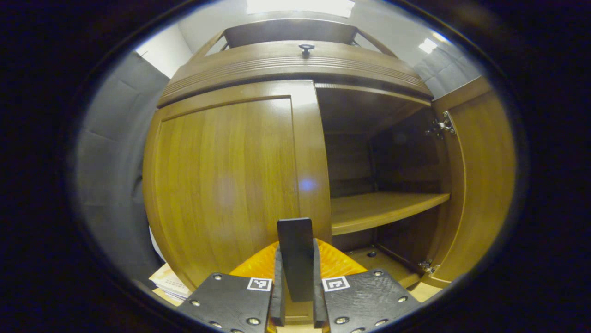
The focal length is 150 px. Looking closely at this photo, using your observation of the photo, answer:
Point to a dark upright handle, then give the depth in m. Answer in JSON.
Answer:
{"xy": [295, 249], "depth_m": 0.118}

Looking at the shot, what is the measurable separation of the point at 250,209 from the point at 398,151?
0.469 m

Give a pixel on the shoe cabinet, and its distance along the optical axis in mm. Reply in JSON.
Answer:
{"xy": [295, 60], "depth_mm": 189}

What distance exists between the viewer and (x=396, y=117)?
12.27 inches

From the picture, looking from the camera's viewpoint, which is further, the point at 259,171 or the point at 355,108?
the point at 355,108

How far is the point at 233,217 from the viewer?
157 millimetres

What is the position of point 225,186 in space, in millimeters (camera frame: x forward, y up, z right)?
(161, -24, -83)

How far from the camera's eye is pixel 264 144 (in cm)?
17.0

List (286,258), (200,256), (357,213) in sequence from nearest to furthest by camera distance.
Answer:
(286,258) < (200,256) < (357,213)

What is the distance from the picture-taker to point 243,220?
0.516 ft

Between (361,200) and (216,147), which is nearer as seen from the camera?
(216,147)

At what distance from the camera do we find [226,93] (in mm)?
175

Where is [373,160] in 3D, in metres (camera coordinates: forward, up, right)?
(0.562, 0.040, 0.331)

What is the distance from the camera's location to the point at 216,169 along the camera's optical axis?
6.41 inches

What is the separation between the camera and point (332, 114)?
324 mm

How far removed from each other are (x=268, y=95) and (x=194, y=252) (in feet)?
0.907

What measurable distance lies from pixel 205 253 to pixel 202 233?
38 mm

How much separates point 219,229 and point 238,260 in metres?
0.054

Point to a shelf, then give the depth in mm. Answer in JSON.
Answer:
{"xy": [383, 208], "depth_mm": 244}

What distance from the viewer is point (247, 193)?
162mm
